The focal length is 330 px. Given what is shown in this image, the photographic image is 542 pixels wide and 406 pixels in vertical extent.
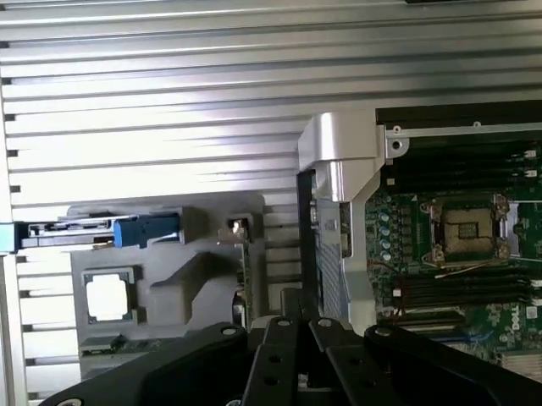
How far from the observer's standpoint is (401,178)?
0.352 meters

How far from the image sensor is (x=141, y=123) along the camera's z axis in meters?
0.370

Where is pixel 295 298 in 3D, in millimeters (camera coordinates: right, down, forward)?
(11, 39, 140)

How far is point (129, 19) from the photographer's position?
367 millimetres

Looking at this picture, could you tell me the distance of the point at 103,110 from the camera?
0.370 metres

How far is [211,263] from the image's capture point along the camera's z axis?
1.218 ft

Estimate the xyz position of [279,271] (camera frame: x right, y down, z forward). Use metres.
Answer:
(0.009, 0.074, 0.377)

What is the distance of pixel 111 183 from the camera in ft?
1.219

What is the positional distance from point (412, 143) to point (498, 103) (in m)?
0.056

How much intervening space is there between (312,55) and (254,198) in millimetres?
172

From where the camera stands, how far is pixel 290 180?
373 mm

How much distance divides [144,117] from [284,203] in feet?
0.600

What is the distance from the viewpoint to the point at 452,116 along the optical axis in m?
0.205

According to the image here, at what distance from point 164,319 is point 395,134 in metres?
0.199

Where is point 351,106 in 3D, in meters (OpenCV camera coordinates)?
(0.090, -0.111, 0.371)

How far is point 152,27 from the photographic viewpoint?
0.367 metres

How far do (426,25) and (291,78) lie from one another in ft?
0.532

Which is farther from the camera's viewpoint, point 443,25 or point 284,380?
point 443,25

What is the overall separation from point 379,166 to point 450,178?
0.191 m
